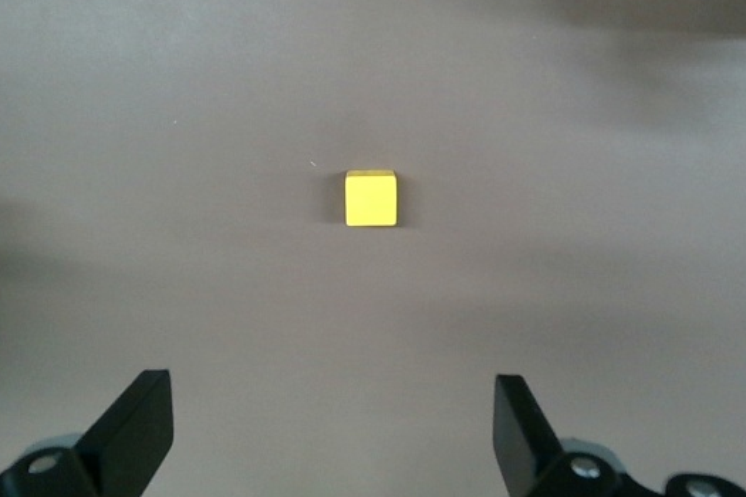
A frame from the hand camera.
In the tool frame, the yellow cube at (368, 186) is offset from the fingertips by 0.009 metres right, 0.018 metres up and 0.378 metres forward.
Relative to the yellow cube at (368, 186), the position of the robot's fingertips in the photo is lower.
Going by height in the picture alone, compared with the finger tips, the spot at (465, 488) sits lower.
